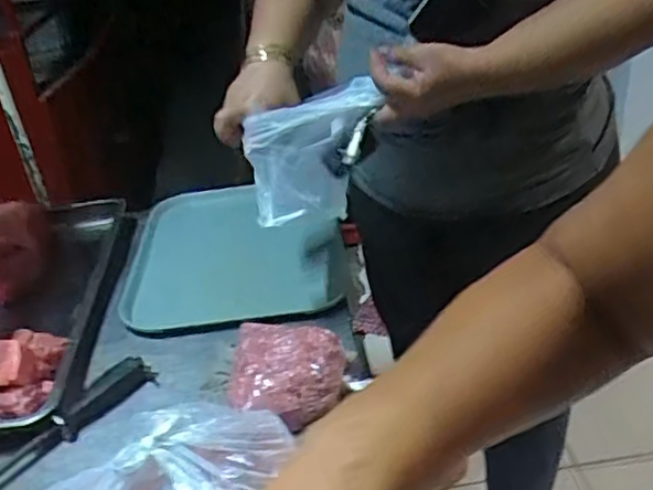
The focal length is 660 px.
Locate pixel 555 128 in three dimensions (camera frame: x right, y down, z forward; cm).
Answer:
(29.1, -14.8, 84.3)

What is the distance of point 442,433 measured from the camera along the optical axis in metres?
0.311

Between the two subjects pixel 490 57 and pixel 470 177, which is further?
pixel 470 177

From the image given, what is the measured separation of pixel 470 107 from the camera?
0.784m

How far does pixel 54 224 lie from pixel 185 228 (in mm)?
260

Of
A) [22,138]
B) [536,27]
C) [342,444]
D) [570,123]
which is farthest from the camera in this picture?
[22,138]

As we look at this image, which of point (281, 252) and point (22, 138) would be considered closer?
point (22, 138)

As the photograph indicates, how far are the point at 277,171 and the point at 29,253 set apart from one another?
1.948ft

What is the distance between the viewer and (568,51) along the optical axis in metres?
0.758

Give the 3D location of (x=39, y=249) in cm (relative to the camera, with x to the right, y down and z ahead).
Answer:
(-52.0, 0.9, 120.1)

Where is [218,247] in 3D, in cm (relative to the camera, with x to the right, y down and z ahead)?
(-23.3, 0.6, 143.5)

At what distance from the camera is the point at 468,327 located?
0.361m

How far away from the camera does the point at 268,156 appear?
842 mm

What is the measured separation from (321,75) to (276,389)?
137.9 centimetres

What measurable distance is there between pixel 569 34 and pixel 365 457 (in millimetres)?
622

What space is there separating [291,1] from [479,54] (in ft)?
1.486

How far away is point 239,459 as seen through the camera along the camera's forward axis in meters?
0.524

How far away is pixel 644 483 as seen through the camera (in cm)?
150.6

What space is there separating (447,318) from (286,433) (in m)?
0.241

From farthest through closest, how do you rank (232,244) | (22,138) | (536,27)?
(232,244), (22,138), (536,27)

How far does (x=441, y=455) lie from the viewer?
30.8cm

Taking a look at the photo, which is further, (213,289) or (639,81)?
(213,289)

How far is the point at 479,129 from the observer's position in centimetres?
80.7
